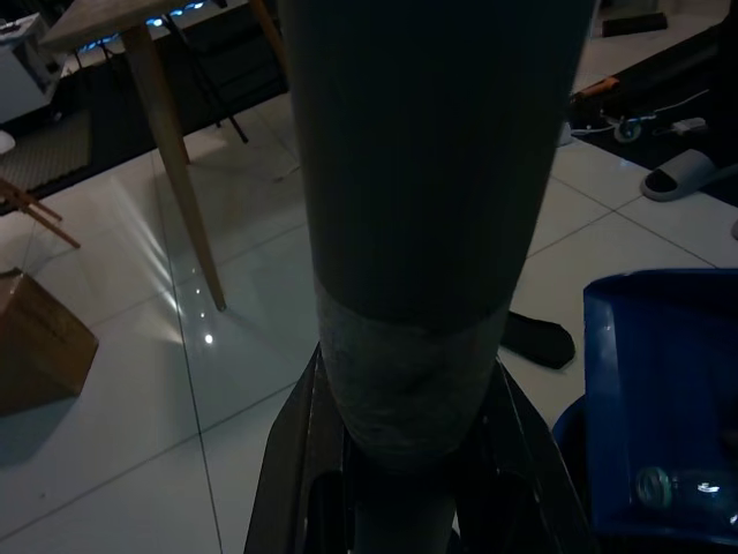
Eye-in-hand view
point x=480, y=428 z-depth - 69 mm
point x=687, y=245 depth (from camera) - 1038 mm
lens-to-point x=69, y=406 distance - 1145 mm
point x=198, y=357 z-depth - 1152 mm
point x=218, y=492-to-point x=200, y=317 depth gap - 368 mm
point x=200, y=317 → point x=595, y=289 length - 1020 mm
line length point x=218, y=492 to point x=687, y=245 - 1113 mm
